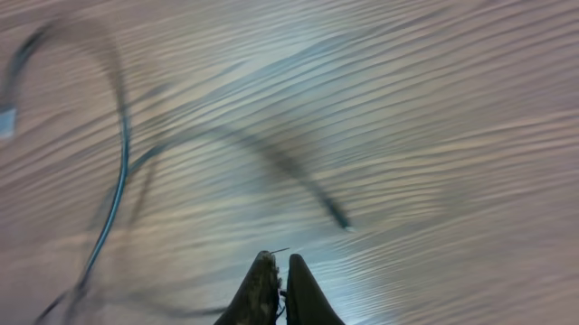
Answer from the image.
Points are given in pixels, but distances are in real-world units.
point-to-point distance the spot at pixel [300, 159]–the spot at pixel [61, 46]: 244 millimetres.
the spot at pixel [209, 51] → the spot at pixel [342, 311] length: 292 millimetres.
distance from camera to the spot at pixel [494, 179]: 286 millimetres.
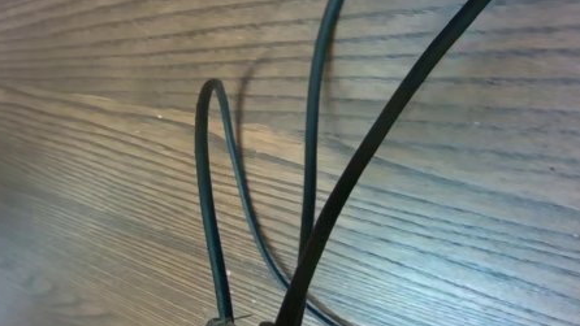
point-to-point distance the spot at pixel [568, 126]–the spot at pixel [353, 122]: 65 millimetres.
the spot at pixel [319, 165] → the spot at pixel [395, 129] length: 34 millimetres.
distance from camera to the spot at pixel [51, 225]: 286 millimetres.
